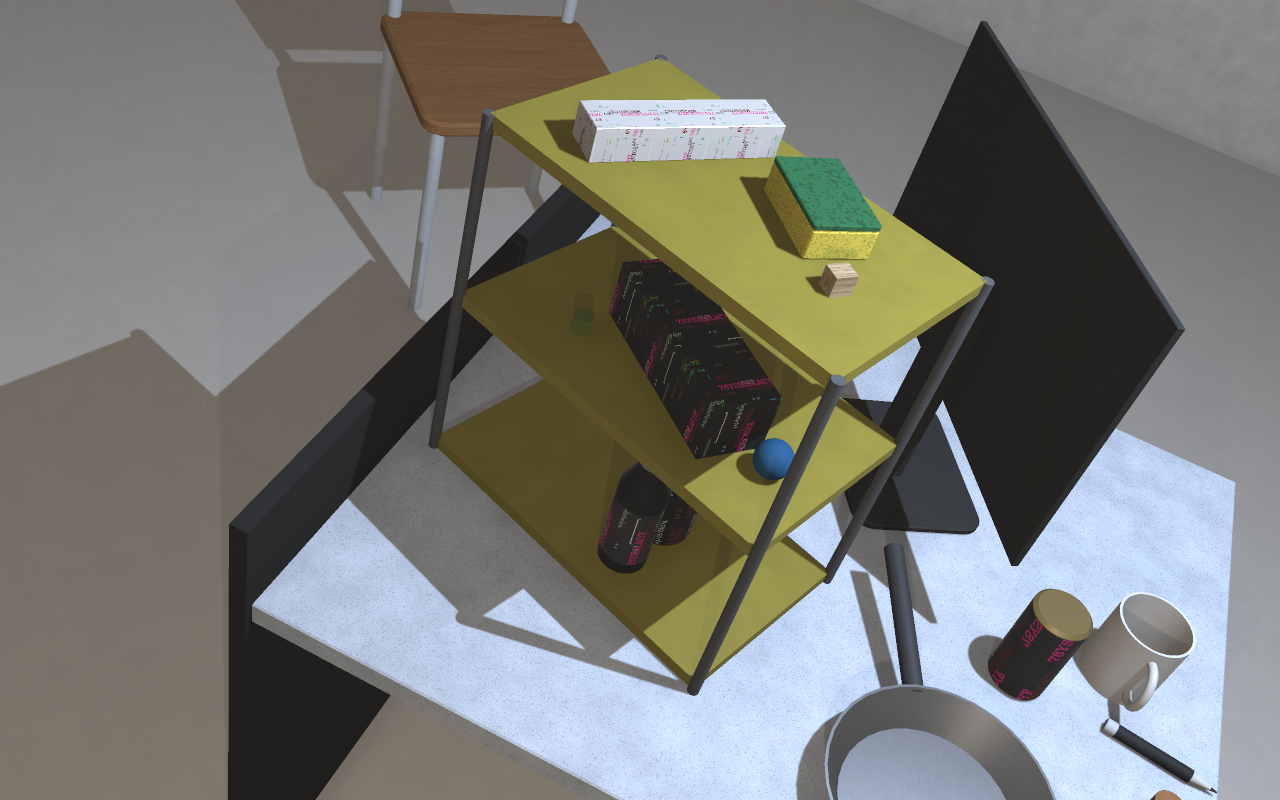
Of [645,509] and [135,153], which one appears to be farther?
[135,153]

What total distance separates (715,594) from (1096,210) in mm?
553

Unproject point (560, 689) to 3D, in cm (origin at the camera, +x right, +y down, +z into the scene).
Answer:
(-7.9, 28.8, 122.1)

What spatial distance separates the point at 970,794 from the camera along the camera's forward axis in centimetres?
123.9

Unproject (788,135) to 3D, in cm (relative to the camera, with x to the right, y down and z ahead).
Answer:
(41.9, -74.6, 346.6)

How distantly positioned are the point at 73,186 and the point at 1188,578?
2278 millimetres

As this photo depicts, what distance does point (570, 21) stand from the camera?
8.728 feet

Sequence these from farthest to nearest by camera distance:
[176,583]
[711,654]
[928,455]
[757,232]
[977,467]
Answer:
[176,583] → [928,455] → [977,467] → [711,654] → [757,232]

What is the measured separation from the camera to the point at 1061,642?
1.268m

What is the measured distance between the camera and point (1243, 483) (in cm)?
280.9

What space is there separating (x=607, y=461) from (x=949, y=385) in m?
0.409

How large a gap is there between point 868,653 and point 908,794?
0.551ft

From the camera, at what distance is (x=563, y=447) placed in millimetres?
1438

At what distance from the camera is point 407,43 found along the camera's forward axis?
2447 mm

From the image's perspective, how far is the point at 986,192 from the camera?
1.394 meters

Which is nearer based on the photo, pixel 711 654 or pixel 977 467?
pixel 711 654

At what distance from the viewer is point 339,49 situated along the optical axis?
3.245 meters
